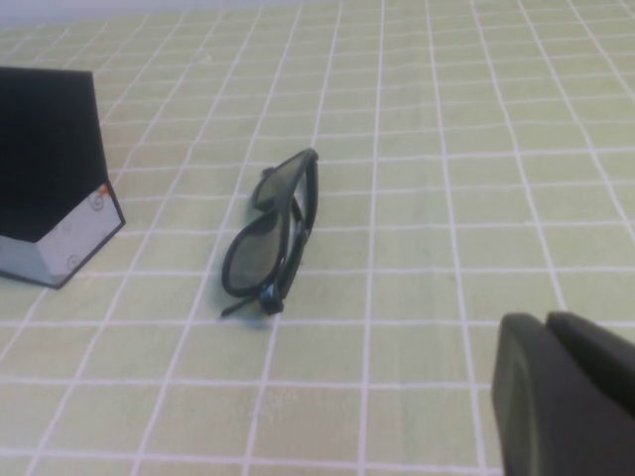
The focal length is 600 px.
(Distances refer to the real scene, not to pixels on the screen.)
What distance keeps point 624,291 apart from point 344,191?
0.599ft

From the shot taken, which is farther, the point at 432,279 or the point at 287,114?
the point at 287,114

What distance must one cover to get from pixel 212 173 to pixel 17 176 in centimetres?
13.1

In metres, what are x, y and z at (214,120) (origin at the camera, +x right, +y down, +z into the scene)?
(-0.087, -0.113, 0.520)

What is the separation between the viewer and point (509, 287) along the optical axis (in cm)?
32.7

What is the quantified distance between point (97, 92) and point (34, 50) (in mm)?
180

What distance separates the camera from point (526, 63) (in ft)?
1.75

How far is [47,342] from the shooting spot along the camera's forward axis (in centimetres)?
33.5

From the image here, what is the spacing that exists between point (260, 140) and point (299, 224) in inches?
5.68

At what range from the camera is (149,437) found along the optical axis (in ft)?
0.92

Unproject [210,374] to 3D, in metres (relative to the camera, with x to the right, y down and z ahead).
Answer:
(-0.053, 0.062, 0.304)

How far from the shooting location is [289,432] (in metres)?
0.27

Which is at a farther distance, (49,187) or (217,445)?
(49,187)

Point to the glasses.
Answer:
(270,239)

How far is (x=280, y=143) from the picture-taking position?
477 mm

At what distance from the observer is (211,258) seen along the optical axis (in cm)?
37.5

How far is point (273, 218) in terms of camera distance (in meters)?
0.37

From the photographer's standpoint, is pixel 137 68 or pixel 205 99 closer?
pixel 205 99
